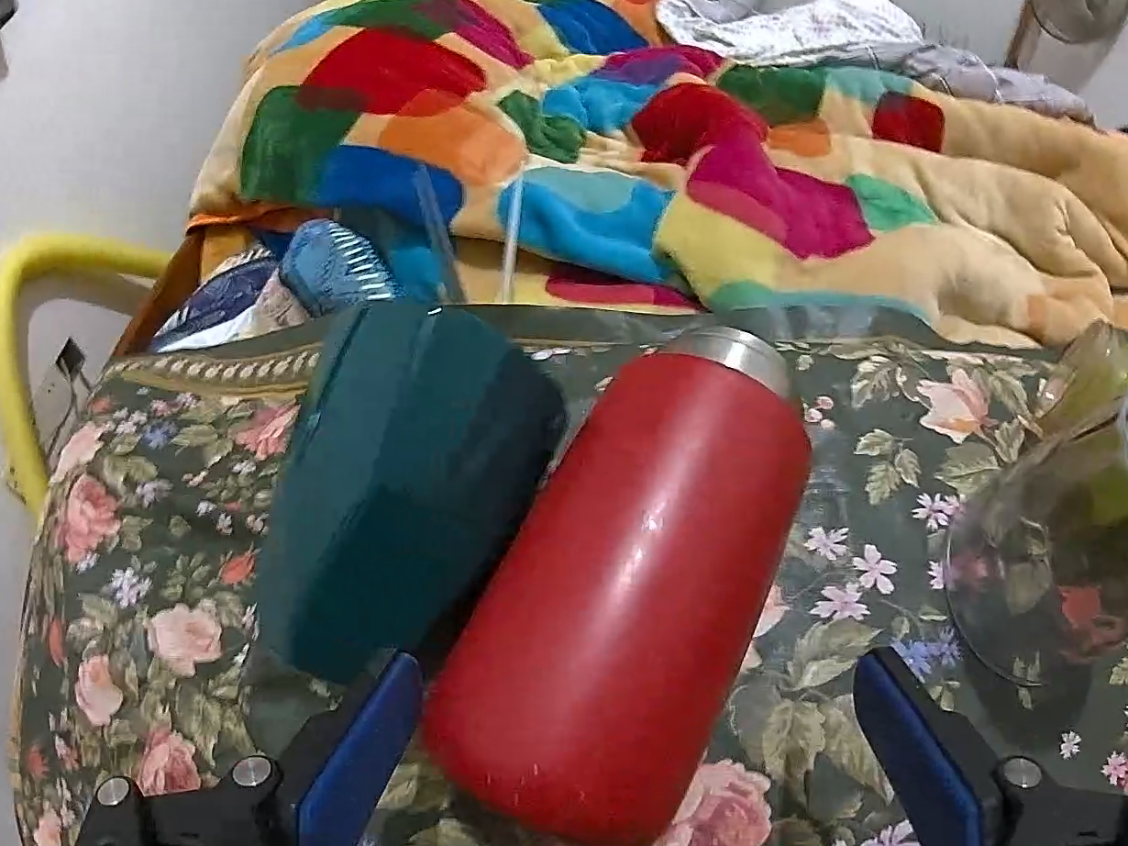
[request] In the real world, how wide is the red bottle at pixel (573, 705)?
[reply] 0.06 m
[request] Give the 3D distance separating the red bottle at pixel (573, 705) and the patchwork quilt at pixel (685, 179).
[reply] 0.39 m
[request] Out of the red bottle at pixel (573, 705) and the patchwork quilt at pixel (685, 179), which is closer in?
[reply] the red bottle
